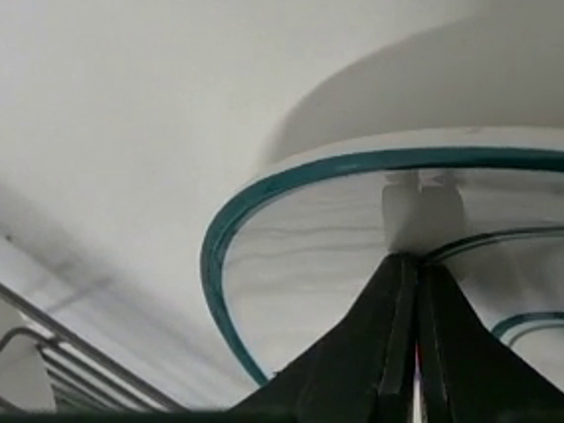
(1) distance from camera to pixel (12,89) (inches)? No need to be exact. Reply in plain English.
Solution: Pixel (12,89) is at a depth of 7 inches.
(2) Which is further into the scene, pixel (507,362) or pixel (333,125)? Reply in plain English.
Solution: Comparing pixel (507,362) with pixel (333,125), the object at greater depth is pixel (333,125).
(3) Kindly provide the distance between pixel (392,368) and pixel (64,238). (Unit: inches) No need to be exact. Reply in plain English.
Solution: The direct distance between pixel (392,368) and pixel (64,238) works out to 7 inches.
(4) For this photo, is pixel (319,188) or pixel (392,368) closer to the camera? Reply in plain English.
Solution: Comparing how far pixel (319,188) and pixel (392,368) are from the camera, the nearer is pixel (392,368).
(5) How far is pixel (12,89) from pixel (319,188) (inches)? No need to be exact. Reply in plain English.
Solution: Measured point to point, pixel (12,89) and pixel (319,188) are 3 inches apart.
(6) What's the distance from my viewpoint to pixel (86,137) (inches)? No need to be exact. Reply in plain English.
Solution: The depth of pixel (86,137) is 7 inches.
(7) How much is the distance from pixel (333,125) to pixel (86,137) (inches)? No need to be exact. Reply in plain English.
Solution: A string stretched from pixel (333,125) to pixel (86,137) would measure 3 inches.
